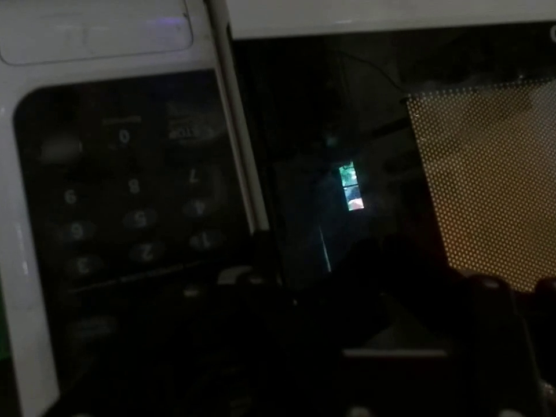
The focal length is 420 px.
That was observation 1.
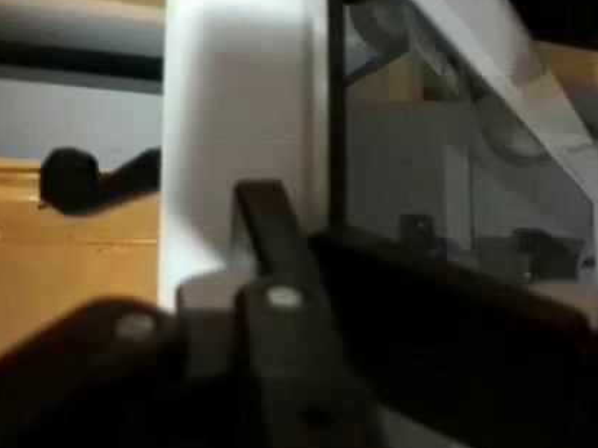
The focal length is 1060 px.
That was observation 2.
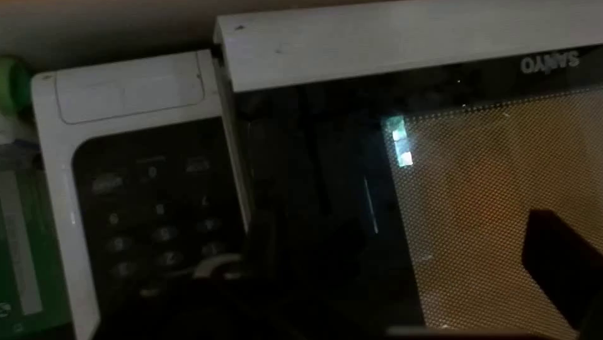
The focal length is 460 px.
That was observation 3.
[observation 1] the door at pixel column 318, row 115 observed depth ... 177 millimeters.
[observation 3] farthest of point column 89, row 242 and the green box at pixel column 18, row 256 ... The green box at pixel column 18, row 256.
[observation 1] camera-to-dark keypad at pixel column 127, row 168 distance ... 160 millimeters.
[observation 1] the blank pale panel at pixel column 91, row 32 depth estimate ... 164 millimeters.
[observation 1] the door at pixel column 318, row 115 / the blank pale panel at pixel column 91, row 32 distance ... 96 millimeters.
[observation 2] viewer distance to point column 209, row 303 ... 131 millimeters.
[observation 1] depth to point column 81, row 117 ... 158 millimeters.
